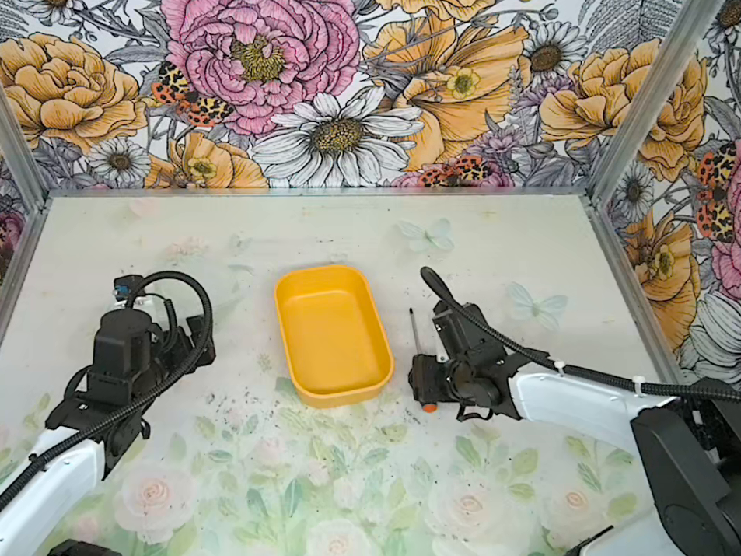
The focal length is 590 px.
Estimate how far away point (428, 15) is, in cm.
98.3
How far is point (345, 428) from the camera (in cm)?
91.6
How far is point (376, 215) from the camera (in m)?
1.211
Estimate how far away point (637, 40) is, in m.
1.022
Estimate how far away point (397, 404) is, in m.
0.938
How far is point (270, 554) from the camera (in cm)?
80.3
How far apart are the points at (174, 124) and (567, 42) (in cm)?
72.9
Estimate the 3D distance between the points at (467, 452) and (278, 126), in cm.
67.3
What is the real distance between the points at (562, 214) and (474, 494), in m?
0.643
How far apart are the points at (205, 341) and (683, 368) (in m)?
0.863
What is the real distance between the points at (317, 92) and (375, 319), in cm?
43.2
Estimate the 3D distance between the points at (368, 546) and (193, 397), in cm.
34.1
